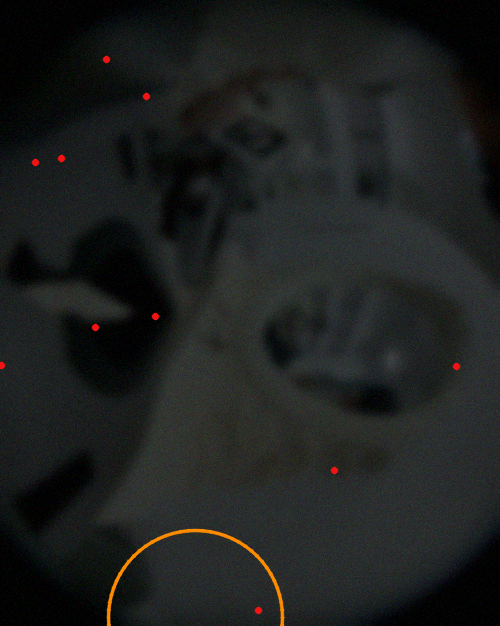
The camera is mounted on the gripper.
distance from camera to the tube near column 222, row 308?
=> Depth: 37.2 centimeters.
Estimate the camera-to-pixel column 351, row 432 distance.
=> The camera is 16.2 centimeters from pixel column 351, row 432.
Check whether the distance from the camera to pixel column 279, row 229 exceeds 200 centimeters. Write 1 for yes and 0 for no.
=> 0
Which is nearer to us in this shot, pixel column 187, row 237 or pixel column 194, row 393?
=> That's pixel column 187, row 237.
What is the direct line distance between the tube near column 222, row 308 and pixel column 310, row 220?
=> Around 113.9 centimeters, point to point.
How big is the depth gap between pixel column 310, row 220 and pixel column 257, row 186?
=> It's 88.1 centimeters deeper.
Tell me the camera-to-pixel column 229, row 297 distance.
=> Close to 42.4 centimeters.
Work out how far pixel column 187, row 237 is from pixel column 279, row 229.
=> Straight line: 121.9 centimeters.
